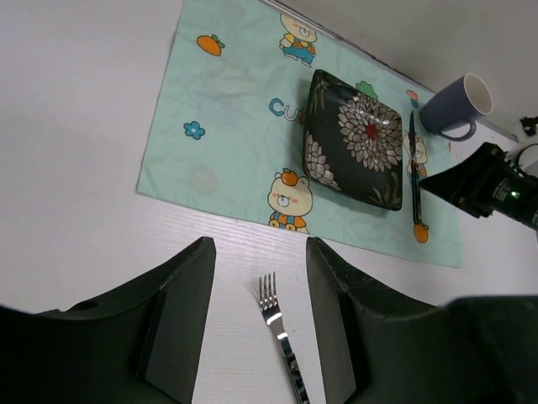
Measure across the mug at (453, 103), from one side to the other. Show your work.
True size ≈ 8.9 cm
Edge pixels: (441, 91), (476, 126)
Size in pixels = √((476 - 441)² + (126 - 91)²) = 49 px
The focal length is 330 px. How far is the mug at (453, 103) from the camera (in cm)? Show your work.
Distance = focal length · true size / size in pixels = 330 · 8.9 / 49 = 59.9 cm
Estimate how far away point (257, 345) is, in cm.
37.7
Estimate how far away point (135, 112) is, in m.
0.38
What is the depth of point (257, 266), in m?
0.40
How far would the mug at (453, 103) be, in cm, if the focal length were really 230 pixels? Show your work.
Distance = focal length · true size / size in pixels = 230 · 8.9 / 49 = 41.8 cm
